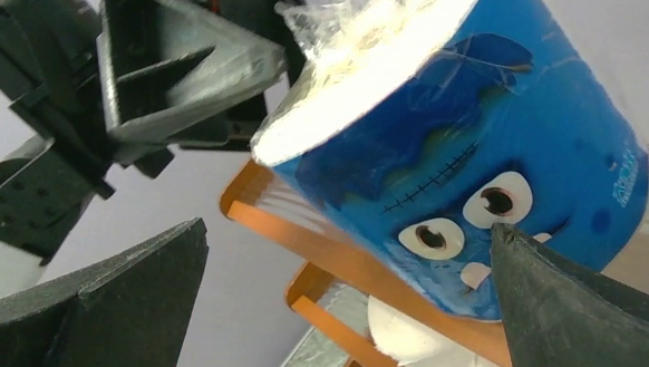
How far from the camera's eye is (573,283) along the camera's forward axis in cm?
9.0

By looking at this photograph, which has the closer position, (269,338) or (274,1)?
(274,1)

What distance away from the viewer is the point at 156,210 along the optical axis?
76.2 cm

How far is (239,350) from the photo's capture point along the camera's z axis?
33.40 inches

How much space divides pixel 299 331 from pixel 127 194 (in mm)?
377

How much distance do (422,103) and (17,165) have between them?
0.959 ft

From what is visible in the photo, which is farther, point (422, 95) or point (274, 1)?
point (274, 1)

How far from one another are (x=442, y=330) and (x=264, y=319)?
0.689 metres

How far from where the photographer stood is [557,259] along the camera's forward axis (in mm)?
104

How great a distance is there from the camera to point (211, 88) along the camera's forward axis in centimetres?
19.6

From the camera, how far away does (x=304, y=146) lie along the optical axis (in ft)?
0.418

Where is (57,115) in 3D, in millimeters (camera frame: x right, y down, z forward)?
(-164, -42, 309)

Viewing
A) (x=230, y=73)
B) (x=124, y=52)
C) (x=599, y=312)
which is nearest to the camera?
(x=599, y=312)

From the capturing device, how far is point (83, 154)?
0.317m

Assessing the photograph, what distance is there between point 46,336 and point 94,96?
0.261 m

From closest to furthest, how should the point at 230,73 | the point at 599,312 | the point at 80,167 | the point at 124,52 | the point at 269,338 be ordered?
1. the point at 599,312
2. the point at 230,73
3. the point at 124,52
4. the point at 80,167
5. the point at 269,338

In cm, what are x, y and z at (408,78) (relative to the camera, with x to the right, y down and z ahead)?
(1.9, -2.4, 10.9)

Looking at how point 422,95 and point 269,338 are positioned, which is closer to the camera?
point 422,95

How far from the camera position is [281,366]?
2.710 feet

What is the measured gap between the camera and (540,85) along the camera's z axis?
0.113 meters

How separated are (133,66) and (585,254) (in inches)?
7.57

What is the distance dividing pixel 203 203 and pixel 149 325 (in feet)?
2.242

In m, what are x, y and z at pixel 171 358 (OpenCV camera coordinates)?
(-0.039, 0.045, 0.129)
